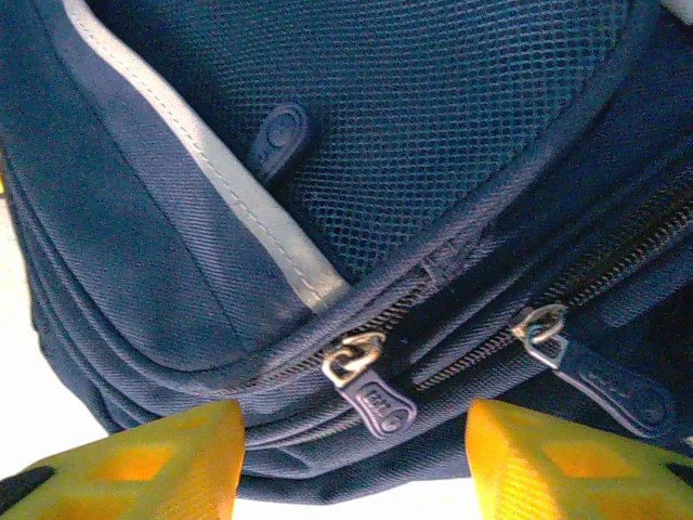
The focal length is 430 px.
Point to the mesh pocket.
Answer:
(433, 130)

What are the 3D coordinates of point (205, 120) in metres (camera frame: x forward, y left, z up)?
(0.119, 0.040, 0.041)

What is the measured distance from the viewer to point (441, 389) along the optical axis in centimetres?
11.7

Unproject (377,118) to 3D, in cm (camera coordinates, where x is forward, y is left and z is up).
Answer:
(10.2, -0.7, 3.5)

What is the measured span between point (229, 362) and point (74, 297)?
2.55 inches

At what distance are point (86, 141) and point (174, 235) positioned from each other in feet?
0.168

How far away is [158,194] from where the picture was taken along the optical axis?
0.397 ft

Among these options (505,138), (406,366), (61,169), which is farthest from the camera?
(61,169)

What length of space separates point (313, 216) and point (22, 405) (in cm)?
33.4

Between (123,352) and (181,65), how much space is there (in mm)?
87

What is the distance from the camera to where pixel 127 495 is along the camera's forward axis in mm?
57

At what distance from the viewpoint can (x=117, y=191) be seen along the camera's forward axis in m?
0.128

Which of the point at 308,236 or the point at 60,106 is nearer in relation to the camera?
the point at 308,236

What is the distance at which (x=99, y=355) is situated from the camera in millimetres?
131

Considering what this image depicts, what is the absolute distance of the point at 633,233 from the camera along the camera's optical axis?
0.322 feet

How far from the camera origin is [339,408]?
109 mm

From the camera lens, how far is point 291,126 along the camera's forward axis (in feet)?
0.341

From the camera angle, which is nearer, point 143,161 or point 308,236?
point 308,236
